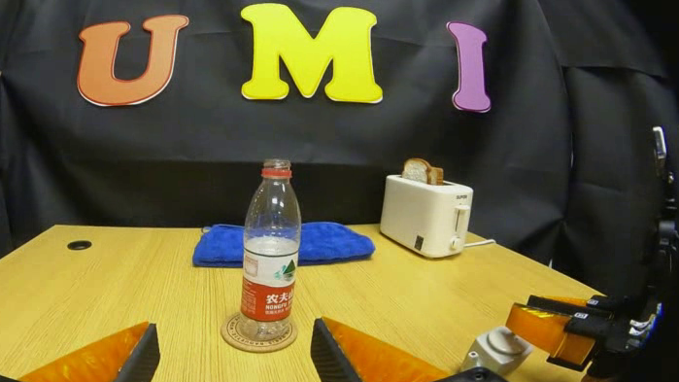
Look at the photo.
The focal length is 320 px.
Operator: What's the distance to point (396, 311) from the camera position? A rough figure will do.
Robot: 40 centimeters
Operator: Identify whichever of point (471, 215) and point (268, 265) lies farther from the camera.
Robot: point (471, 215)
Operator: In this picture, how far from the camera is point (320, 38)? A rough figure will do.
Robot: 68 centimeters
Operator: distance from camera to point (163, 78)? A rough figure will do.
Robot: 59 centimeters
